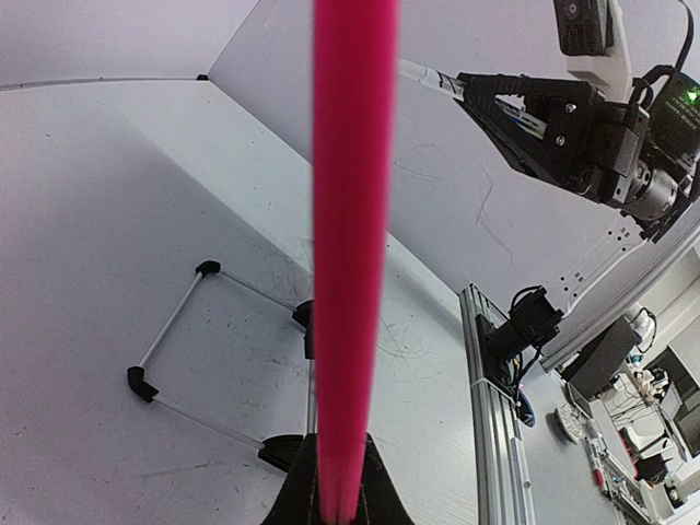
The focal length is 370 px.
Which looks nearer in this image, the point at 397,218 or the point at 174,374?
the point at 174,374

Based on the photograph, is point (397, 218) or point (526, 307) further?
point (397, 218)

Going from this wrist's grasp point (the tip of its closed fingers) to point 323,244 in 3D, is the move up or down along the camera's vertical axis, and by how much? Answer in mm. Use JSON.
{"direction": "up", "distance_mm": 53}

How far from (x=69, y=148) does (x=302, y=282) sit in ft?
0.977

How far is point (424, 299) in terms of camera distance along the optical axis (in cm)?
63.3

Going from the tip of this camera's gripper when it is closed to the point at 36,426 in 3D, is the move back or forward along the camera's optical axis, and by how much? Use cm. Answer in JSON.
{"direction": "forward", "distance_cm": 4.8}

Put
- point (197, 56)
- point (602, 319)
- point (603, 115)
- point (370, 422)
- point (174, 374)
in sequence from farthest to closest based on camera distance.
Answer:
point (602, 319), point (197, 56), point (370, 422), point (174, 374), point (603, 115)

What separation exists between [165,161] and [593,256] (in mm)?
631

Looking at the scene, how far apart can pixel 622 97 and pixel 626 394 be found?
3400 millimetres

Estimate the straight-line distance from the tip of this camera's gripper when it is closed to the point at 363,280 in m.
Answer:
0.071

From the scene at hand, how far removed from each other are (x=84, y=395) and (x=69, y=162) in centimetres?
23.4

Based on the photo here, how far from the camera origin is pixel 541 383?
73.5 centimetres

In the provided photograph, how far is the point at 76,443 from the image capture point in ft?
0.502

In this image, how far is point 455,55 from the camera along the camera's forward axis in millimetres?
606

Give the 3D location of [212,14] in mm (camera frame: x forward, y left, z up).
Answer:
(562, 236, 445)

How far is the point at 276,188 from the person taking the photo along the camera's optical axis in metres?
0.550

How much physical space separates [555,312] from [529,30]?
0.518m

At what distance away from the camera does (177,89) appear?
0.570 metres

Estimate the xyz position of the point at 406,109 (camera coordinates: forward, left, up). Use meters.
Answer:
(0.672, -0.126, 0.280)

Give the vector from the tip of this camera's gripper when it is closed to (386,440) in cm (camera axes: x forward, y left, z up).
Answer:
(23.3, -4.4, -12.5)

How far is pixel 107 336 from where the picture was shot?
21.6 cm

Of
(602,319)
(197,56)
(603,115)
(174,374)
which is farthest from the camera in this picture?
(602,319)

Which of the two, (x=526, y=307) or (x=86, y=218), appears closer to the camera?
(x=86, y=218)

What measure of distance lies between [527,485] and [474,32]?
0.746m

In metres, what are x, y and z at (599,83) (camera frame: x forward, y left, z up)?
(0.188, -0.172, 0.114)

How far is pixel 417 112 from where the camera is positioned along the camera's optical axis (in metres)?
0.669

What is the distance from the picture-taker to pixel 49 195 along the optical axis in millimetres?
248
